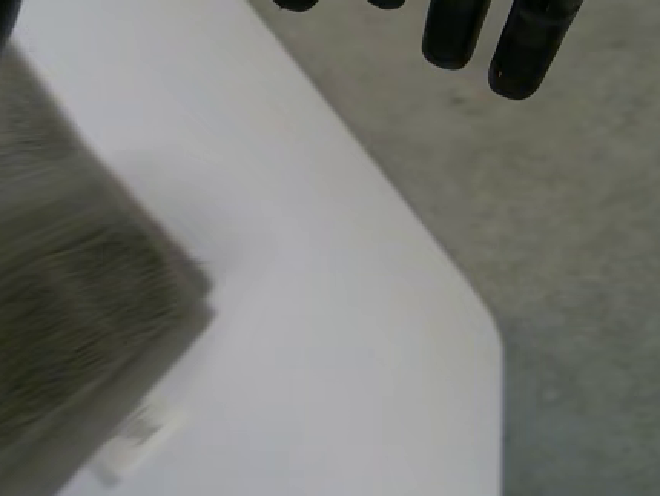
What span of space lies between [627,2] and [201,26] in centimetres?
37.5

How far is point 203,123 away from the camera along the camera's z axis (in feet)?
1.45

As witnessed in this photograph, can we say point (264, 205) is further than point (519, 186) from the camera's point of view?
No

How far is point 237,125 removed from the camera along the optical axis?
47.8cm

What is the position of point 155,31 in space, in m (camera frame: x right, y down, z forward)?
(-0.135, -0.168, 0.450)

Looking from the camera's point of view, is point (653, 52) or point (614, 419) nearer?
point (653, 52)

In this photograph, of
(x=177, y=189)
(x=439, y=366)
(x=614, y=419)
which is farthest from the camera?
(x=614, y=419)

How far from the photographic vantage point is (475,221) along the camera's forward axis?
0.67 meters

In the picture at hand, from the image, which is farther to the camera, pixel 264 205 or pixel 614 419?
pixel 614 419

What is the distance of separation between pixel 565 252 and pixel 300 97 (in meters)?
0.32

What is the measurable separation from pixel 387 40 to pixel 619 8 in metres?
0.21

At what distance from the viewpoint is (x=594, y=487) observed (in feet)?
2.54

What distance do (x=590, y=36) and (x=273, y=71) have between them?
0.960ft

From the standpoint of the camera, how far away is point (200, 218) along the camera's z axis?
384 millimetres

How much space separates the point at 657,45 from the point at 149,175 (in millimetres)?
465

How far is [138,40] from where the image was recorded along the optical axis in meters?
0.43

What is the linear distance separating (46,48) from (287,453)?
0.28 meters

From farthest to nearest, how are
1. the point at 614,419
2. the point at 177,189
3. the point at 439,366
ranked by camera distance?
the point at 614,419 > the point at 439,366 > the point at 177,189

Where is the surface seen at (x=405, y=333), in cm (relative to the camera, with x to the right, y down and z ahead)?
(6.3, 7.2, 52.5)

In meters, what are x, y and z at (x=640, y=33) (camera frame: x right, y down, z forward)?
(0.275, -0.192, 0.555)

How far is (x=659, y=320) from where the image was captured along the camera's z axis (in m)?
0.66

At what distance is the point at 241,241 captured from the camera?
0.41 metres

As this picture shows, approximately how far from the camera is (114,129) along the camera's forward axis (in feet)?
1.18
